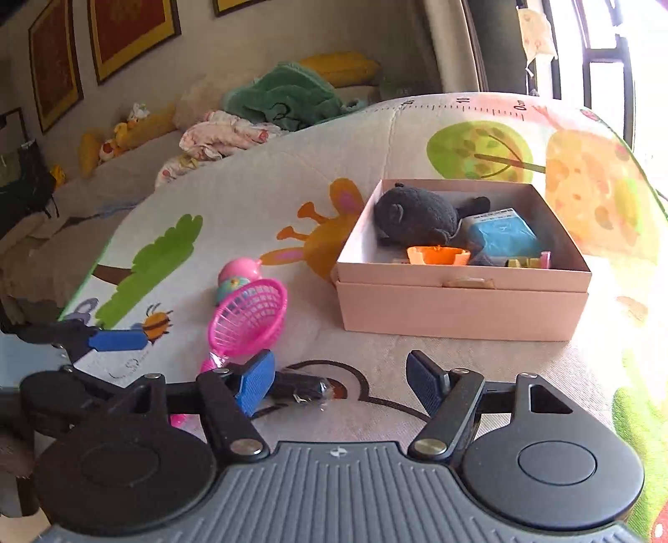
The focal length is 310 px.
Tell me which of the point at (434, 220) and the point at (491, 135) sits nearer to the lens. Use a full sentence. Weighing the point at (434, 220) against the point at (491, 135) for camera distance, the nearer is the point at (434, 220).
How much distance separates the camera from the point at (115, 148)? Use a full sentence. The camera's distance to the point at (115, 148) comes out to 1238 mm.
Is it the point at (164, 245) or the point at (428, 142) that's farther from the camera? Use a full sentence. Between the point at (164, 245) and the point at (428, 142), the one lying at greater depth is the point at (164, 245).
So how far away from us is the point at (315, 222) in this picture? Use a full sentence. Looking through the camera, the point at (315, 222) is about 441 mm away.
